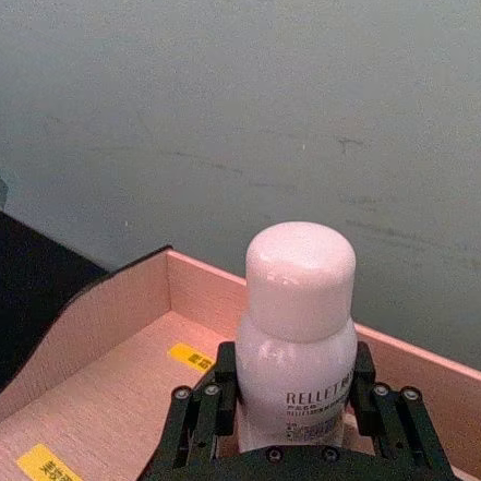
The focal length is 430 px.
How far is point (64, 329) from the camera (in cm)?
26.5
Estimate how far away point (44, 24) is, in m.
0.466
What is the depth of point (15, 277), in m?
0.536
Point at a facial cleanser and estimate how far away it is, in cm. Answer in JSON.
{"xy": [298, 288], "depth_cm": 11.8}
